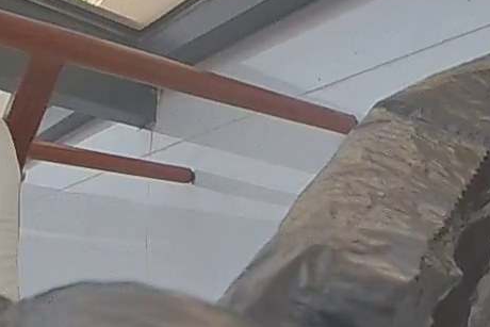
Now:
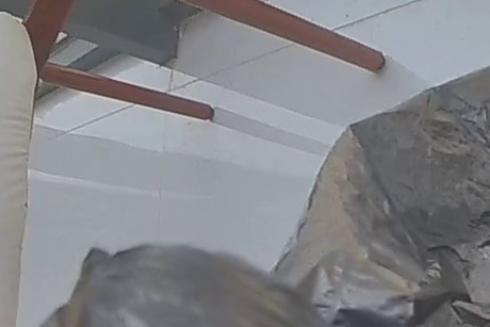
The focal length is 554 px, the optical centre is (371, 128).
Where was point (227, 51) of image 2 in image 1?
[205, 114]
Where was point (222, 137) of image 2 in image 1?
[203, 197]
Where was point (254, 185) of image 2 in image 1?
[235, 231]
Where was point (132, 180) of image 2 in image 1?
[120, 241]
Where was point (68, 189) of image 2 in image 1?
[57, 248]
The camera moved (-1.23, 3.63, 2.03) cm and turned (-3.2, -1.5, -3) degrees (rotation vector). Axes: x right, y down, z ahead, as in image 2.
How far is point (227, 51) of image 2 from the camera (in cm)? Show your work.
In image 1: (205, 114)
Lens distortion: small
Corrected for the turn = (205, 114) rotated by (3.2, 1.5, 3) degrees = (222, 75)
Disparity in y = 75 − 51 = 24 px
Pixels from centre = 75 − 128 = -53 px
Depth = (focal length × move down − pixels from centre × move ahead) / disparity = (554 × 3.63 − (-53) × 2.03) / 24 = (2011.02 − (-107.59)) / 24 = 2118.61 / 24 = 88.3 cm
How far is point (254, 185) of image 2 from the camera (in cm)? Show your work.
In image 1: (235, 231)
Lens distortion: small
Corrected for the turn = (235, 231) rotated by (3.2, 1.5, 3) degrees = (247, 192)
Disparity in x = 247 − 254 = -7 px, too small to triangulate
Depth by eye ≈ 78.4 cm
